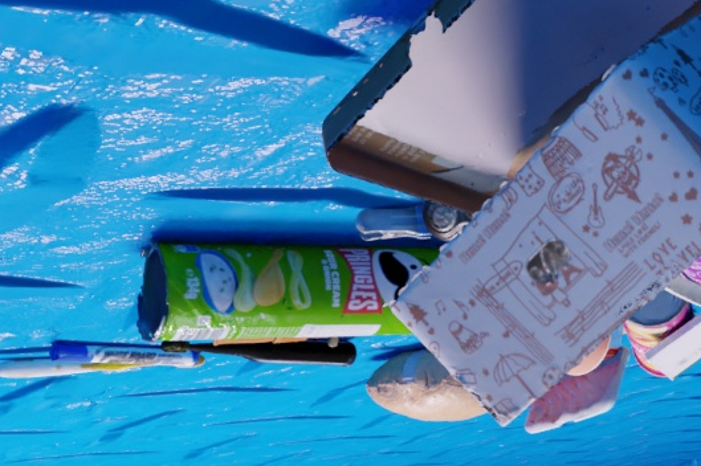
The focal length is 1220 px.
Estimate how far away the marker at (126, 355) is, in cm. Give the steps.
Opposite edges: (50, 351), (203, 359)
Real size across the line of sight ≈ 13.9 cm
Apparent size = √((203 − 50)² + (359 − 351)²) = 153 px
Distance = focal length × real size / apparent size = 1220 × 13.9 / 153 = 110.8 cm
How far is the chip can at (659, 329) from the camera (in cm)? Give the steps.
Opposite edges: (670, 291), (645, 370)
Real size across the line of sight ≈ 8.0 cm
Apparent size = √((670 − 645)² + (370 − 291)²) = 83 px
Distance = focal length × real size / apparent size = 1220 × 8.0 / 83 = 117.6 cm
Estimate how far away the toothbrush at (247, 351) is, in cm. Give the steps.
Opposite edges: (162, 349), (356, 349)
Real size across the line of sight ≈ 18.3 cm
Apparent size = 356 − 162 = 194 px
Distance = focal length × real size / apparent size = 1220 × 18.3 / 194 = 115.1 cm
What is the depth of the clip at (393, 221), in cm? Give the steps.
Opposite edges: (356, 229), (425, 220)
Real size across the line of sight ≈ 4.8 cm
Apparent size = √((425 − 356)² + (229 − 220)²) = 70 px
Distance = focal length × real size / apparent size = 1220 × 4.8 / 70 = 83.7 cm
